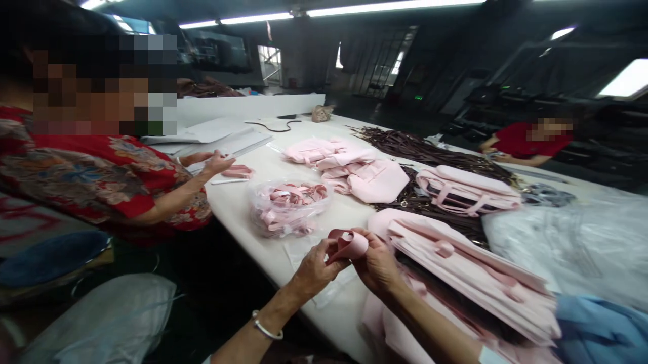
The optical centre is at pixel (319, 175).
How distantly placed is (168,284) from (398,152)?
1639 mm

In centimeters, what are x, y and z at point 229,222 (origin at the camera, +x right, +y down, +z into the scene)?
(-35.8, 24.9, 62.0)

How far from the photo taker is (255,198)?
586 mm

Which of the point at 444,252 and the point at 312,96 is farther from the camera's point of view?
the point at 312,96

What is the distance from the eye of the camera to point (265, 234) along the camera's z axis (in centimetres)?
55.3

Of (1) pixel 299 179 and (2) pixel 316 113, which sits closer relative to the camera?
(1) pixel 299 179

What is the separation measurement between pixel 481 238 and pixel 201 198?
1104 millimetres

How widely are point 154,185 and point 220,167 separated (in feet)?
0.59

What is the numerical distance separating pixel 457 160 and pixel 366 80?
789.2 cm

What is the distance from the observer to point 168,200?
44.7 centimetres

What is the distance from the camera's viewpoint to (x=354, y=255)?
0.29m

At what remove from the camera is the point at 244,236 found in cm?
57.0

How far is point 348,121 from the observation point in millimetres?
1866

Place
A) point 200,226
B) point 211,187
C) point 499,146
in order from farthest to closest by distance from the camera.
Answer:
point 499,146 > point 211,187 > point 200,226

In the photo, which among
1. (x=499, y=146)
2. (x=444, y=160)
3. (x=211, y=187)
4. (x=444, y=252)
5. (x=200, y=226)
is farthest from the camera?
(x=499, y=146)

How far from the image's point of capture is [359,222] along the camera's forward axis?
2.031 feet

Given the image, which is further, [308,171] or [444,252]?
[308,171]

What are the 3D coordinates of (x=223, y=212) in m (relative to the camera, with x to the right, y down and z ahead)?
(-0.408, 0.209, 0.658)

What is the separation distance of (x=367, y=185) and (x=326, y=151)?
403 millimetres

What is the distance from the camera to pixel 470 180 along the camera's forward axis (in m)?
0.65

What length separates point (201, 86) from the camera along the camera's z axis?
5.824 ft

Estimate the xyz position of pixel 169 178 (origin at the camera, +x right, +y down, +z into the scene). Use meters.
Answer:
(-0.444, 0.012, 0.459)

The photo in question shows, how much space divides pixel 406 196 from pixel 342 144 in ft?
2.12
